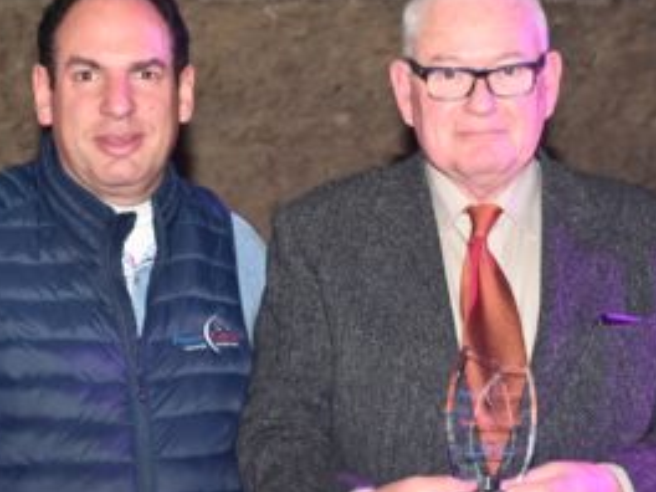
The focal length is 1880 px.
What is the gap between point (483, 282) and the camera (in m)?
2.79

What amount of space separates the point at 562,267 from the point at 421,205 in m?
0.25

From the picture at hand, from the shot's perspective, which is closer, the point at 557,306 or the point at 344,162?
the point at 557,306

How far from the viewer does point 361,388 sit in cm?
278

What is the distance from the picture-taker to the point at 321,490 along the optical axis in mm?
2688

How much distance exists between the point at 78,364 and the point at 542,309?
71 centimetres

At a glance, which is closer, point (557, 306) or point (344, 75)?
point (557, 306)

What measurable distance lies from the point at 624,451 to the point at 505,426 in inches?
10.1

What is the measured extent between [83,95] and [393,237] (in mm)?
545

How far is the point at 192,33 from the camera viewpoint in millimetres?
5125

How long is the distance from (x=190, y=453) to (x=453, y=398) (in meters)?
0.50

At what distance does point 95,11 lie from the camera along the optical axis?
3002mm

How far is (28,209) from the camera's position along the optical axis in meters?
2.98

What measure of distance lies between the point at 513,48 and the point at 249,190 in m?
2.43

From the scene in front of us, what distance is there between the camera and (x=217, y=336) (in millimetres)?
2986

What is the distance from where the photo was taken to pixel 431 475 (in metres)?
2.71

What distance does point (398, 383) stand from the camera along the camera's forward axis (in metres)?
2.77

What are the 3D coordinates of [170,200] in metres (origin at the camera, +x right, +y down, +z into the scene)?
(-0.26, -0.08, 3.08)

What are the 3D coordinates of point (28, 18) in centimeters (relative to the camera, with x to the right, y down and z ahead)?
(-80, -61, 504)

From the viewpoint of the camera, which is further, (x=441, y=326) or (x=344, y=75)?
(x=344, y=75)

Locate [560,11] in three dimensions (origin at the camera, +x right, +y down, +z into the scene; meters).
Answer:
(0.66, -0.67, 5.36)
